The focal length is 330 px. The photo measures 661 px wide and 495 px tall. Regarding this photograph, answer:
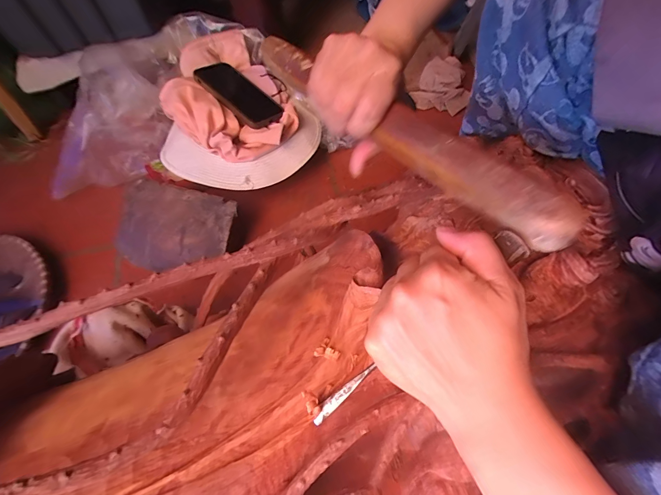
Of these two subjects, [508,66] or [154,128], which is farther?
[154,128]

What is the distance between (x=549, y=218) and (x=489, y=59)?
0.21 metres

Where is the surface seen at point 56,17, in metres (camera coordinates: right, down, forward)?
(-0.496, -0.417, 0.599)

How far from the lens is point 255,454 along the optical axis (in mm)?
197

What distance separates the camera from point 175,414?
170 mm

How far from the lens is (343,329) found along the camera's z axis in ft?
0.79

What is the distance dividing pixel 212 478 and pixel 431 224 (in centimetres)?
25.7

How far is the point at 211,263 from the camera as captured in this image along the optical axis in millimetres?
230

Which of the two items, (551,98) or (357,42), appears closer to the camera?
(357,42)

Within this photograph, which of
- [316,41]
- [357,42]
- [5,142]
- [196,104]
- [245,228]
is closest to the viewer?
[357,42]

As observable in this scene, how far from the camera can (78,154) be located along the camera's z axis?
1.923 ft

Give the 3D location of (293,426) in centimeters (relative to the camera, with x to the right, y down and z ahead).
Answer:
(-2.4, 11.4, 21.0)

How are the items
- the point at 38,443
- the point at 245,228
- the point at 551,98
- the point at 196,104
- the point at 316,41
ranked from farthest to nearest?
the point at 316,41
the point at 245,228
the point at 196,104
the point at 551,98
the point at 38,443

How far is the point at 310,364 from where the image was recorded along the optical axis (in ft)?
0.75

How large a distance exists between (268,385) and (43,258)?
548 mm

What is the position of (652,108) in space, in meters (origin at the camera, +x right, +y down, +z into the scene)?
(0.200, -0.086, 0.206)

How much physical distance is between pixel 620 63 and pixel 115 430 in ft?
1.25

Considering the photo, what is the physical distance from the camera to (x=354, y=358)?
238mm

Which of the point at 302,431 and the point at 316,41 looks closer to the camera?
the point at 302,431

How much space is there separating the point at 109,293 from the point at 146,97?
20.54 inches

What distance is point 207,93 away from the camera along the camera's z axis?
561mm

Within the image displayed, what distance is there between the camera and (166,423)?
168 millimetres

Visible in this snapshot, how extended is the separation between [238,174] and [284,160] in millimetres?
82
